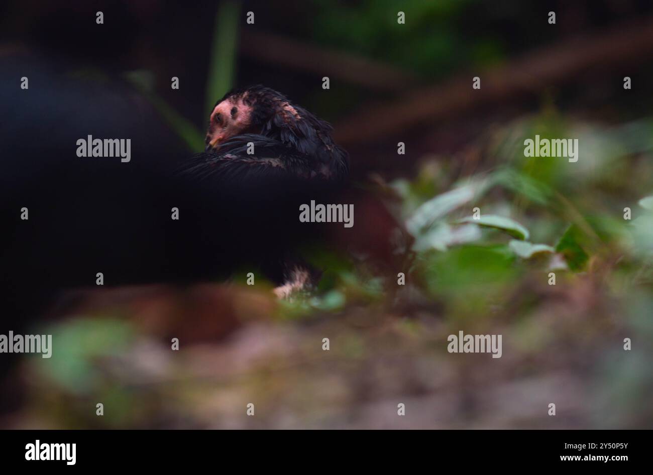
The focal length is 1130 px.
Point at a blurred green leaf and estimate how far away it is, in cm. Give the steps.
Pixel: (442, 206)
Edges: (406, 227), (483, 182)
Size in pixels = sqrt((483 - 406)^2 + (227 - 182)^2) = 89 px
True size ≈ 7.0 cm
Depth = focal length * true size / size in pixels = 1130 * 7.0 / 89 = 88.9 cm
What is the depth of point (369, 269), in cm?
83.6
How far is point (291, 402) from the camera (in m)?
1.11
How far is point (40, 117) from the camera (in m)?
0.85
